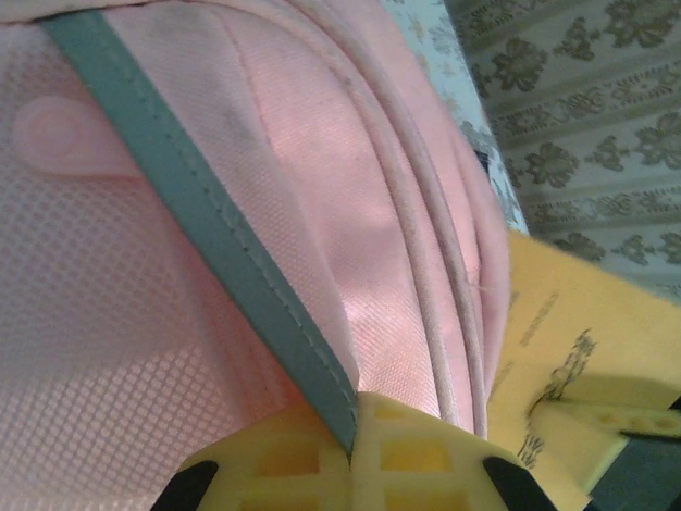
- Which one is farther, camera-wise: the point at (248, 412) or the point at (668, 432)?
- The point at (668, 432).
- Which is farther away in this picture, the point at (320, 460) or the point at (634, 406)?
- The point at (634, 406).
- Length of the straight line joining the point at (145, 260) and the point at (514, 364)? (in centimetres)
- Around 18.5cm.
- Has the point at (514, 364) got more than 44cm of space between it and the camera? Return a boolean.
- False
- Measure the straight-line distance from the point at (248, 412) to the point at (320, 460). (in centimetres)
- Around 1.8cm.
- Kindly provide the distance between the point at (634, 406) and the point at (259, 281). (in centimetres)
- Around 21.0cm.
- What's the depth of the point at (145, 260) in this frame? (in centimetres)
- Around 7.1cm.
